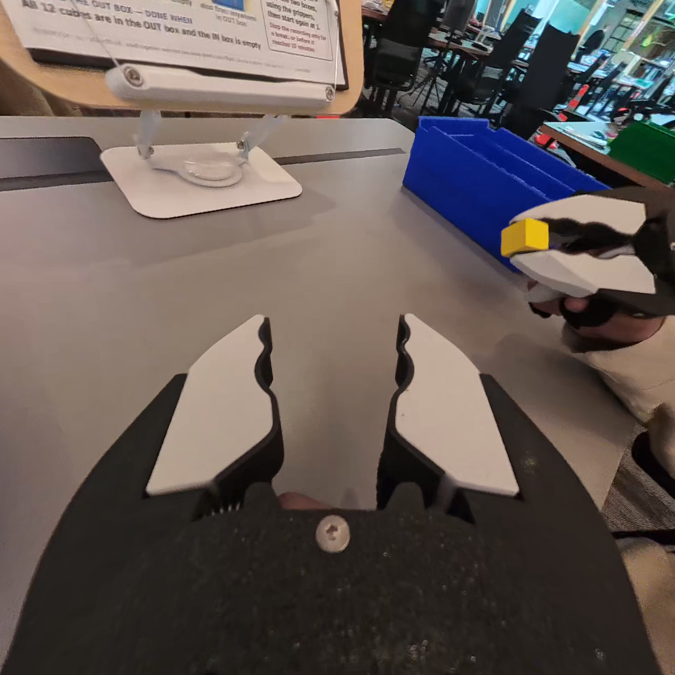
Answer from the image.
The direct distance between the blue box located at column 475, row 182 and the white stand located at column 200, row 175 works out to 38.7cm.
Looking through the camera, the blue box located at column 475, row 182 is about 41.9cm away.
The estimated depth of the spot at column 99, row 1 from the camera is 19.9cm.
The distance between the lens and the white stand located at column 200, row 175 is 37.4cm.
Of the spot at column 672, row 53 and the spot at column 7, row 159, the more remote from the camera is the spot at column 672, row 53.
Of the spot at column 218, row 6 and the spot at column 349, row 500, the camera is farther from the spot at column 218, row 6.
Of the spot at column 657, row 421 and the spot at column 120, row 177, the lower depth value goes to the spot at column 657, row 421.
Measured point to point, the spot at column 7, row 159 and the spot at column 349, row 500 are 51.5cm apart.
